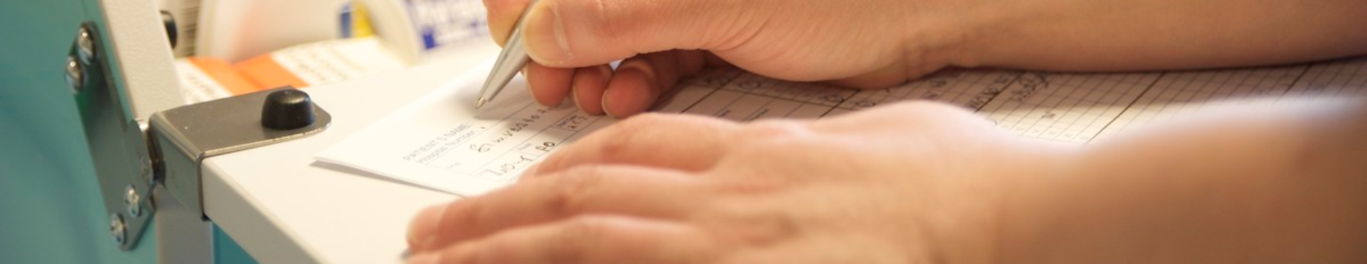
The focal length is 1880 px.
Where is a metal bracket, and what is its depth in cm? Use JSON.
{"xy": [170, 137], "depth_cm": 65.1}
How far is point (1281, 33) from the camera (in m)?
0.706
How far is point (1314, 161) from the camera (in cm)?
48.6
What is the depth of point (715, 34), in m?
0.687
